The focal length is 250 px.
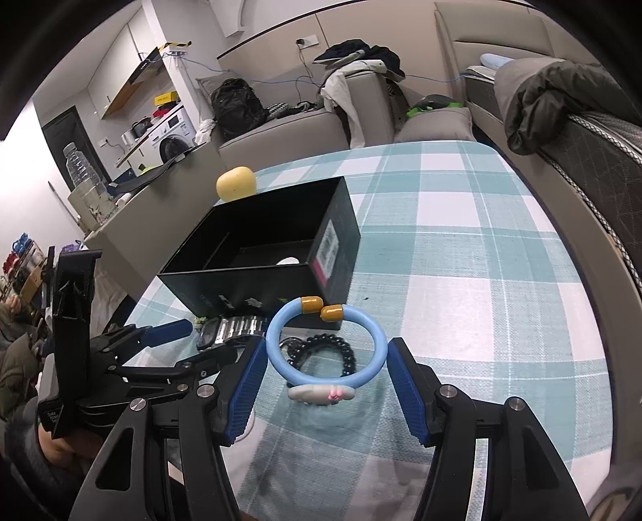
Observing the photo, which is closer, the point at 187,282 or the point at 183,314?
the point at 187,282

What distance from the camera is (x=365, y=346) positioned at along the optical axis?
174mm

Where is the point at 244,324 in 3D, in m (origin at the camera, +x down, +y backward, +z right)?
(0.040, -0.195, -0.070)

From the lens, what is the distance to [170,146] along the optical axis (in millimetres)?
1639

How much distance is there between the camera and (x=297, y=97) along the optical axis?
4.865ft

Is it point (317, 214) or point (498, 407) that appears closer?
point (498, 407)

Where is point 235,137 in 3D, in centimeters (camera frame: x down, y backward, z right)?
(-96.8, -142.4, -64.4)

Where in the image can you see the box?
(261, 261)

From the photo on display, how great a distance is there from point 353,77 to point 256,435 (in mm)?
1384

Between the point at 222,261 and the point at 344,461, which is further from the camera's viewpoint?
the point at 222,261

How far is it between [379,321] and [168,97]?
97.89 inches

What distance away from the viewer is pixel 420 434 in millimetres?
64

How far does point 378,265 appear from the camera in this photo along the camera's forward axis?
0.226 meters

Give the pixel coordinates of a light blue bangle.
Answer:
(327, 349)

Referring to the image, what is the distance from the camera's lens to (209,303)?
219mm

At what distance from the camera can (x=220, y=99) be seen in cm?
122.0

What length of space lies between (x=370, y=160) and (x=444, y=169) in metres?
0.142

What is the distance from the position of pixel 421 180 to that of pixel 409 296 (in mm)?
205

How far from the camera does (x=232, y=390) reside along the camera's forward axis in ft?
0.244
